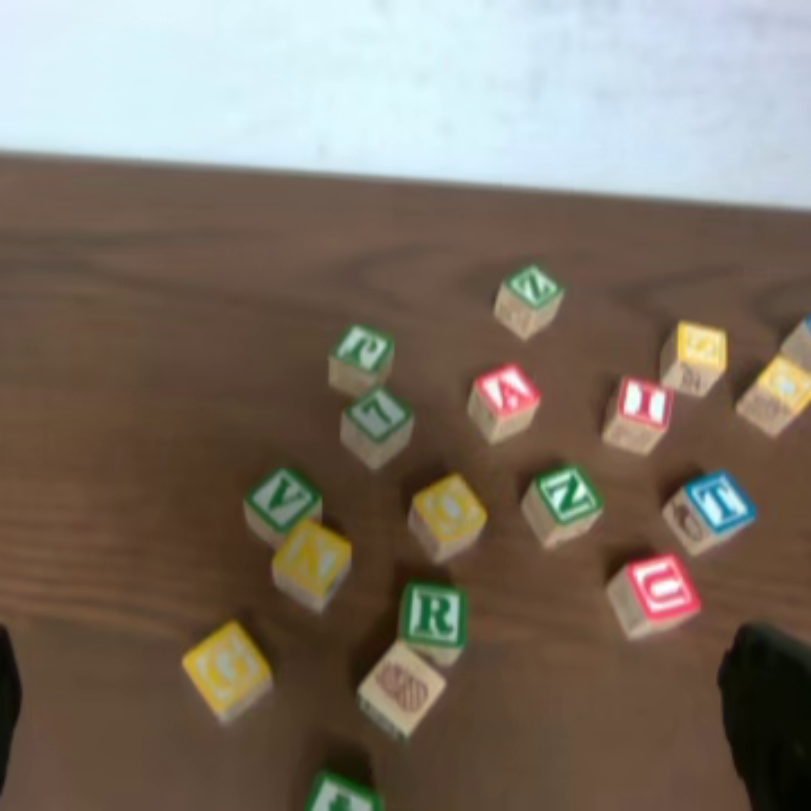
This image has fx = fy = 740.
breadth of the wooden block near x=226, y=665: 3.0 cm
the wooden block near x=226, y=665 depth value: 33.5 cm
